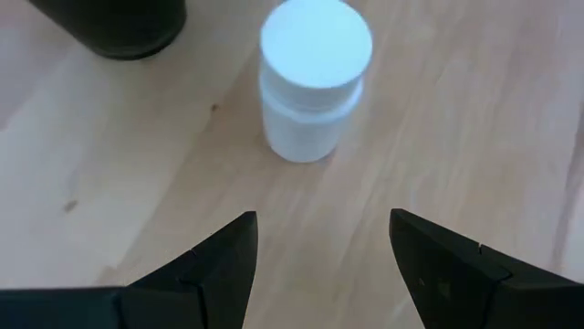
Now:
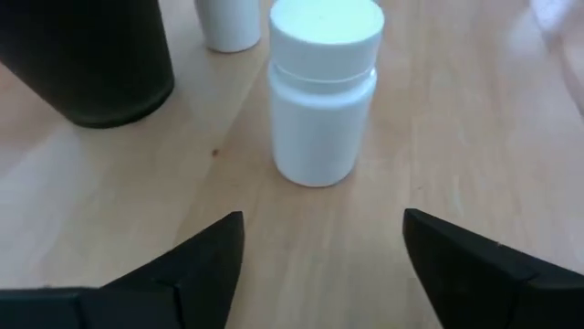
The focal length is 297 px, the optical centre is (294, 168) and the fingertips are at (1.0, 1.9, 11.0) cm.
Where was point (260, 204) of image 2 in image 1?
[245, 170]
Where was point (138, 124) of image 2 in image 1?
[147, 61]
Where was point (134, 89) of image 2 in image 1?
[144, 31]
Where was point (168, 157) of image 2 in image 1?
[171, 105]
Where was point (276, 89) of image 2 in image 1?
[264, 96]
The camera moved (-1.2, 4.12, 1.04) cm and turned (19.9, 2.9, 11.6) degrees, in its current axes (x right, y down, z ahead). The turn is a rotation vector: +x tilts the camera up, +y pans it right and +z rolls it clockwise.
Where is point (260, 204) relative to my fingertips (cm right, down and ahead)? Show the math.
Match in image 1: (245, 170)
Lens distortion: small
With the camera's turn undone = (245, 170) rotated by (-19.9, -2.9, -11.6) degrees = (238, 290)
Disparity in y = 290 - 204 = 86 px
Pixels from centre = 290 - 168 = 122 px
Depth = (focal length · move down - pixels from centre · move ahead) / disparity = (297 · 4.12 - 122 · 1.04) / 86 = (1223.64 - 126.88) / 86 = 1096.76 / 86 = 12.8 cm
Right of the camera = (x - centre x) · depth / focal length = (260 - 294) · 12.8 / 297 = -1.5 cm
Down from the camera = (y - centre y) · depth / focal length = (204 - 168) · 12.8 / 297 = 1.6 cm
From the fingertips = (right, down, depth) - fingertips = (-1.5, 1.6, 12.8) - (1.0, 1.9, 11.0) = (-2.5, -0.3, 1.8) cm
Between the fingers? no
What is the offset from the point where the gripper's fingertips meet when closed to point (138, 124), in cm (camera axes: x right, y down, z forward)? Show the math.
Match in image 1: (147, 61)
Lens distortion: small
With the camera's turn undone = (147, 61) rotated by (-19.9, -2.9, -11.6) degrees = (127, 199)
Disparity in y = 199 - 124 = 75 px
Pixels from centre = 199 - 168 = 31 px
Depth = (focal length · move down - pixels from centre · move ahead) / disparity = (297 · 4.12 - 31 · 1.04) / 75 = (1223.64 - 32.24) / 75 = 1191.4 / 75 = 15.9 cm
Right of the camera ≈ -8.5 cm
Down from the camera ≈ -2.3 cm
From the fingertips = (right, down, depth) - fingertips = (-8.5, -2.3, 15.9) - (1.0, 1.9, 11.0) = (-9.5, -4.2, 4.9) cm
Between the fingers? no
